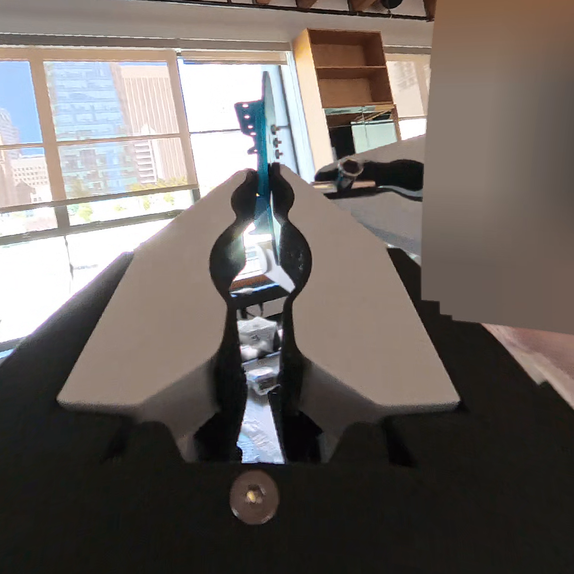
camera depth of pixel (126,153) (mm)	3638
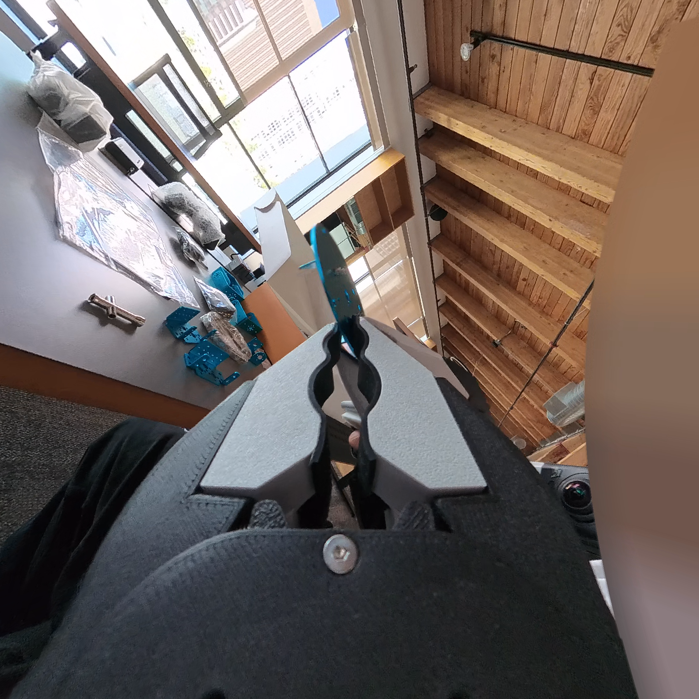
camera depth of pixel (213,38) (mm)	2592
